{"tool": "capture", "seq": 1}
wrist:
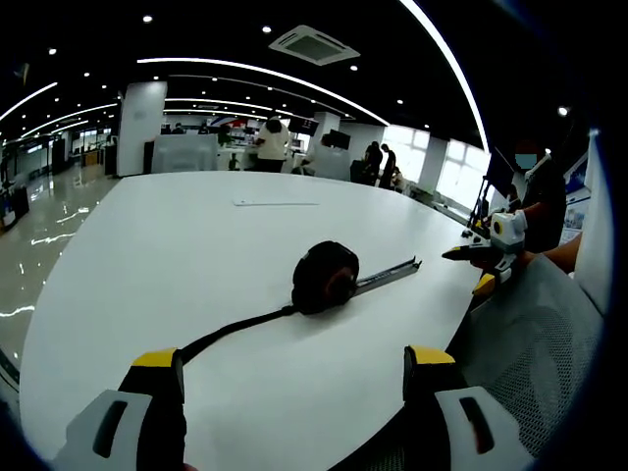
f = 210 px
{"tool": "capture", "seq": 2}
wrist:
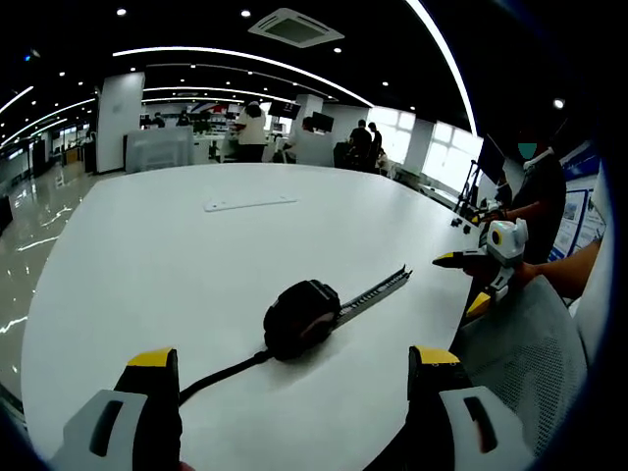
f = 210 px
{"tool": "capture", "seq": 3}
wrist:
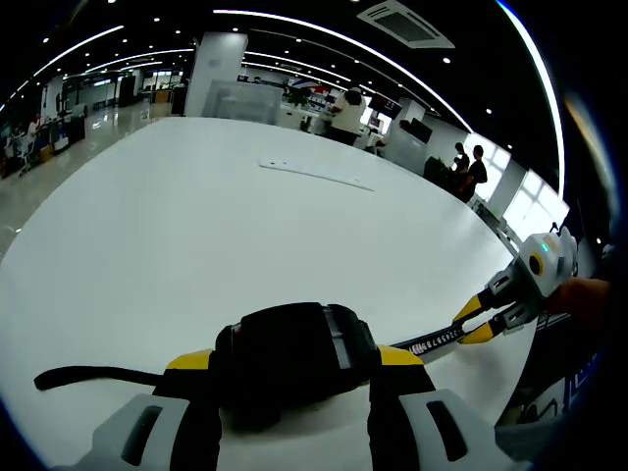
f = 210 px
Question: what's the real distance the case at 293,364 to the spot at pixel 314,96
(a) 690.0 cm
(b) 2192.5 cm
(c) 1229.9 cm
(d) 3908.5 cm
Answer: (a)

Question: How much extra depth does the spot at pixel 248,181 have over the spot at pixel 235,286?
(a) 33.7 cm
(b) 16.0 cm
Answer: (b)

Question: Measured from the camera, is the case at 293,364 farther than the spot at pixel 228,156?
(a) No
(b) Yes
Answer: (a)

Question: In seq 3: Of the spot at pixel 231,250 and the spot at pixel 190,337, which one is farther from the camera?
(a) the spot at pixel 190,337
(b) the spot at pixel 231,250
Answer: (b)

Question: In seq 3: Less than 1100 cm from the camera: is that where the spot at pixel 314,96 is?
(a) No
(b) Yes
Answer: (b)

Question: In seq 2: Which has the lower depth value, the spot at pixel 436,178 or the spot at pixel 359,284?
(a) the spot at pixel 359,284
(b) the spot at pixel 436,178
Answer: (a)

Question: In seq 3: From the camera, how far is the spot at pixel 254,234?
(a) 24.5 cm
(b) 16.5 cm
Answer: (a)

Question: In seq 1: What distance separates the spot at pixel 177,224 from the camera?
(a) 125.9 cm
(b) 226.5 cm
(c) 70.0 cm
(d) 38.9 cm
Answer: (d)

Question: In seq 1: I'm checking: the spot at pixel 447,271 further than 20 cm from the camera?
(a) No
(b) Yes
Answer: (b)

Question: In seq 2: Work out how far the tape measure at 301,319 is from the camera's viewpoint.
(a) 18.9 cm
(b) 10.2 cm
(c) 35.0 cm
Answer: (a)

